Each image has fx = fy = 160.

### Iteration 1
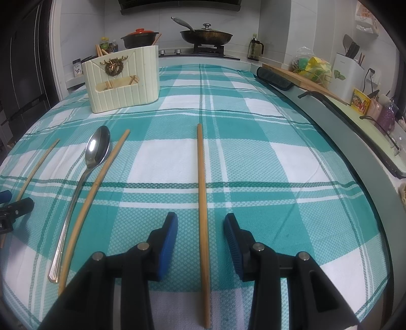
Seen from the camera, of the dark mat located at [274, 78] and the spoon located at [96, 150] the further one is the dark mat.

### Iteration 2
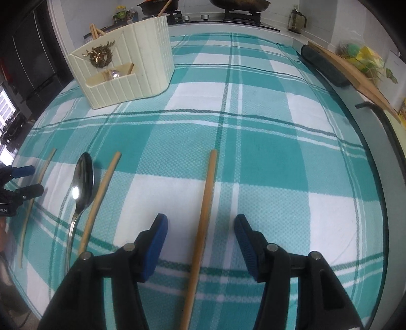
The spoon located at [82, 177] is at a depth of 13.0 centimetres.
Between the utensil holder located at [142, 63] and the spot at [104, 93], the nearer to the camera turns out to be the utensil holder located at [142, 63].

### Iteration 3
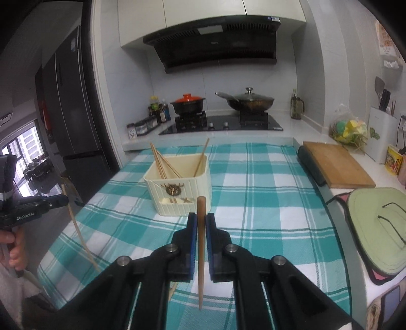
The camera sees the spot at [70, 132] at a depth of 93.3 centimetres.
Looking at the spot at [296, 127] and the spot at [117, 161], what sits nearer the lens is the spot at [296, 127].
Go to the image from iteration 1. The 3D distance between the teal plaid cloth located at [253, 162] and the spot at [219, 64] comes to 65.0 centimetres.
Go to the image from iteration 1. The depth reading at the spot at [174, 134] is 20.6 centimetres.
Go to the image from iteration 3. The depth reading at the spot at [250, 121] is 89.0 centimetres.
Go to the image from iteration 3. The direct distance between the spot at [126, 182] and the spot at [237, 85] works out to 107.1 centimetres.
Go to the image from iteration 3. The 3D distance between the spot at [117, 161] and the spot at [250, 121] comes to 89.5 centimetres.
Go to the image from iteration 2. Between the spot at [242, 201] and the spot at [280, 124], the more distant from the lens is the spot at [280, 124].
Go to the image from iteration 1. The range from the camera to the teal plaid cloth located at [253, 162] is 17.4 centimetres.
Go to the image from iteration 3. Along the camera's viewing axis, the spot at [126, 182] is 61.2 centimetres out.
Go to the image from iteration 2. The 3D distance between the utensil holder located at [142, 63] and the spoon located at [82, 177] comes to 16.2 centimetres.
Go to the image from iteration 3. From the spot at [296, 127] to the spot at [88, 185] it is 176.3 centimetres.
